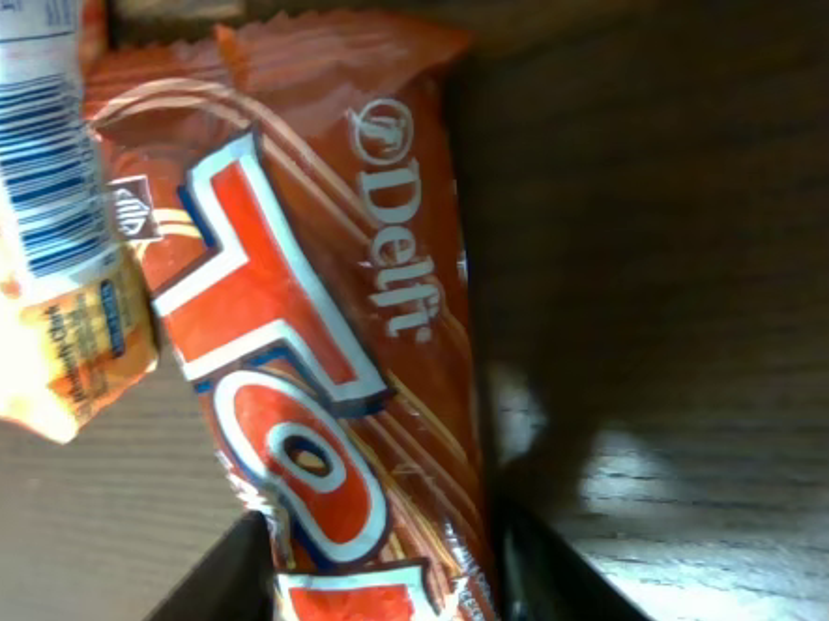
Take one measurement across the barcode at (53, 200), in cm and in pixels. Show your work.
True size ≈ 2.6 cm
Opposite edges: (27, 80), (69, 268)
Apparent size = sqrt((69 - 27)^2 + (268 - 80)^2) = 193 px
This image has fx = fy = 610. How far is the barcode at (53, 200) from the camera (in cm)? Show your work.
Distance from the camera = focal length * true size / apparent size = 610 * 2.6 / 193 = 8.2 cm
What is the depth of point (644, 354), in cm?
7.5
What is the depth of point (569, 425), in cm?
8.4
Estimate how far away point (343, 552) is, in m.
0.081
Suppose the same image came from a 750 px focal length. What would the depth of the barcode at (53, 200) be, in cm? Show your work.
Distance from the camera = focal length * true size / apparent size = 750 * 2.6 / 193 = 10.1 cm
